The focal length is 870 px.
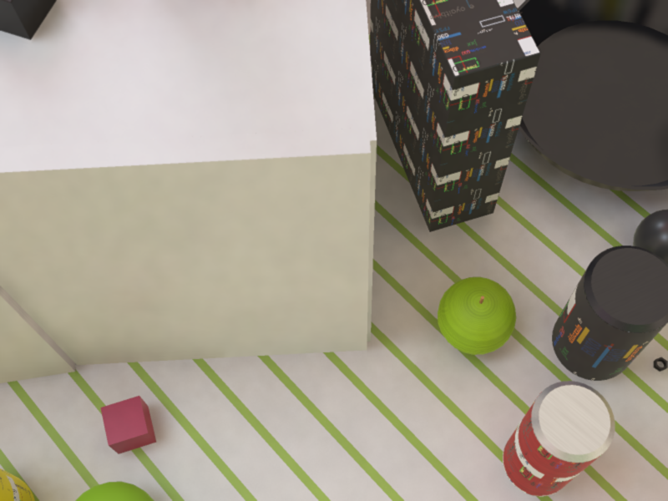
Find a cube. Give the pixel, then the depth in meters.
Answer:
[128, 425], 0.665 meters

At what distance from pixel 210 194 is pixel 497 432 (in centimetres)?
34.0

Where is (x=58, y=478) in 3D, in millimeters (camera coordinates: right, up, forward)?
(-215, -178, 681)

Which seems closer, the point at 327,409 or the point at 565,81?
the point at 327,409

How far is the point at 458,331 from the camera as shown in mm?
675

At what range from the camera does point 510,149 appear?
0.670 meters

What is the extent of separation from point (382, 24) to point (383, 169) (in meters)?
0.138

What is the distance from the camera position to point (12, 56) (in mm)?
471

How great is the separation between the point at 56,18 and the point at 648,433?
0.524m

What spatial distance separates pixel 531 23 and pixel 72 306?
49.8cm

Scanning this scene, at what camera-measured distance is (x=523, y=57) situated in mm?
564

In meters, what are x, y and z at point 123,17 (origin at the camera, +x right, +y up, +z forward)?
(-0.116, 0.128, 0.480)

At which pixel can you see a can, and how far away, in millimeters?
(558, 437), 549 millimeters

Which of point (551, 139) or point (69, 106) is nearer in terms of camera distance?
point (69, 106)

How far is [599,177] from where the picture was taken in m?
0.776

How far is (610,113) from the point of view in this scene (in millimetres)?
805

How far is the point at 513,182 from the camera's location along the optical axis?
78.1cm

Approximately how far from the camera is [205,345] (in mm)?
689

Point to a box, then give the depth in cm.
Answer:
[452,97], 57.9 cm

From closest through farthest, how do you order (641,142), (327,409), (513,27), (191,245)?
(191,245) → (513,27) → (327,409) → (641,142)
